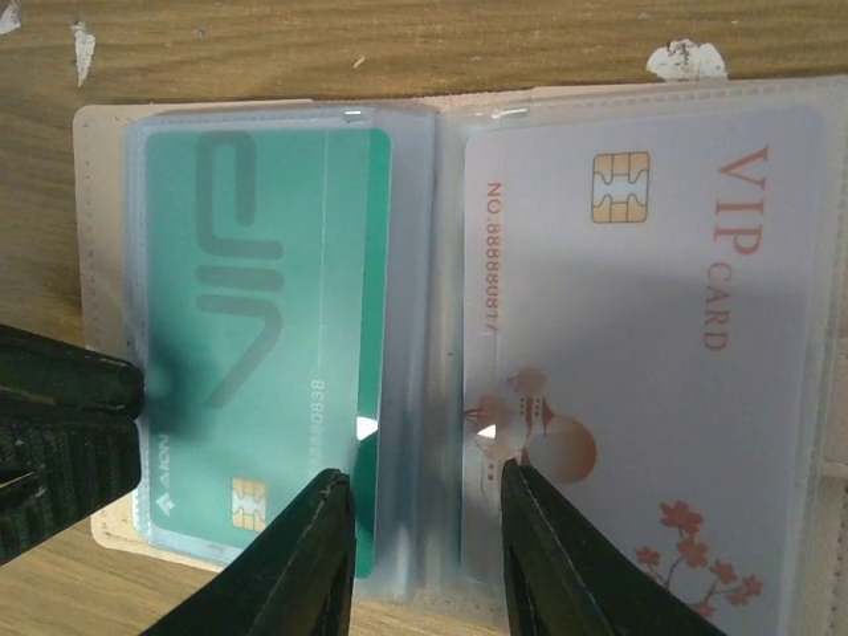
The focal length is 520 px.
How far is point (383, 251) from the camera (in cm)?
9.6
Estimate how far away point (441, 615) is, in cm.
10.8
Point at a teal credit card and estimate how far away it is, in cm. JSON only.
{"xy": [266, 231], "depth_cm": 10.1}
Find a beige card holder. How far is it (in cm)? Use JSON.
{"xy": [98, 125], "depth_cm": 12.3}
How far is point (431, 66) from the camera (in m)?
0.10
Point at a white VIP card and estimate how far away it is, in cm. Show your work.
Pixel: (640, 251)
Edges: (465, 367), (803, 370)
Apparent size = √((803 − 465)² + (370 − 367)²) = 338 px
Actual size ≈ 5.3 cm
Distance = focal length × actual size ÷ apparent size = 520 × 5.3 ÷ 338 = 8.2 cm
